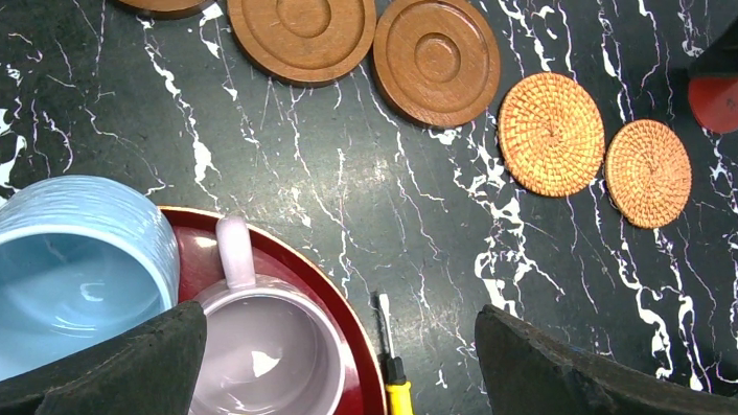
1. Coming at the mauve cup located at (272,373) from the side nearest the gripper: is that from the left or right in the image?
right
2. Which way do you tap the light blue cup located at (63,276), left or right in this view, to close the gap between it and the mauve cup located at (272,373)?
right
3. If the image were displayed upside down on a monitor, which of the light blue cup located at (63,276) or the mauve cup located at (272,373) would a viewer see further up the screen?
the mauve cup
